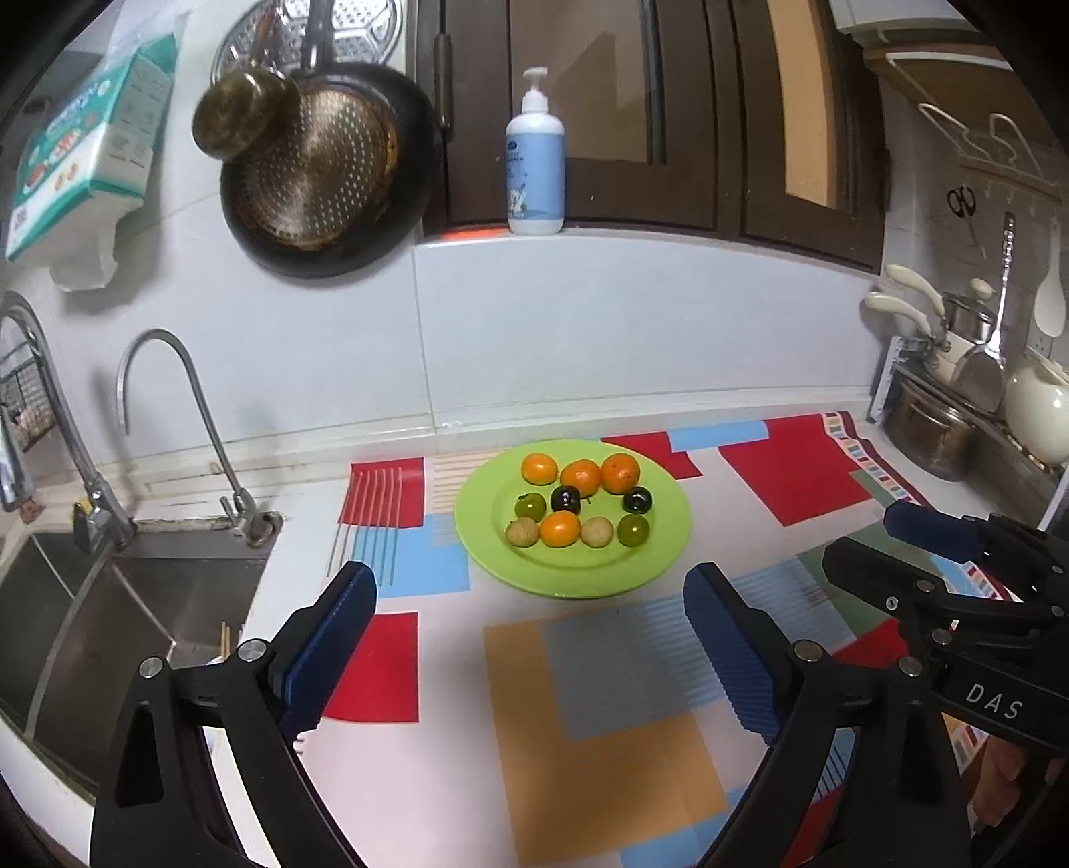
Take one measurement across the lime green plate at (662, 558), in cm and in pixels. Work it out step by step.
Physical span ≈ 21.6 cm
Opposite edges: (453, 519), (692, 519)
Apparent span = 692 − 453 = 239 px
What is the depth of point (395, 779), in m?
0.18
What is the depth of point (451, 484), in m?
0.43
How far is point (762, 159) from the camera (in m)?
0.38
